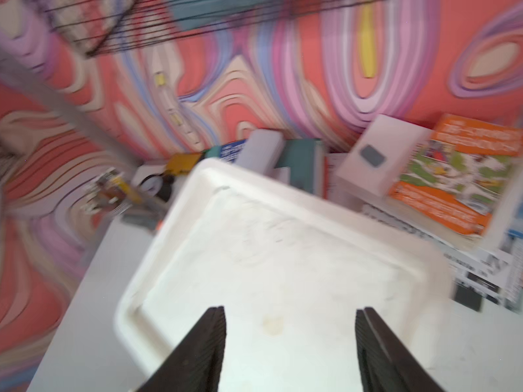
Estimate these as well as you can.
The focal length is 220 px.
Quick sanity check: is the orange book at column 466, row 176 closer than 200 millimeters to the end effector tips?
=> No.
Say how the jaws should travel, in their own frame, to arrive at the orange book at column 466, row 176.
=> 261 millimeters right / 37 millimeters down / 252 millimeters forward.
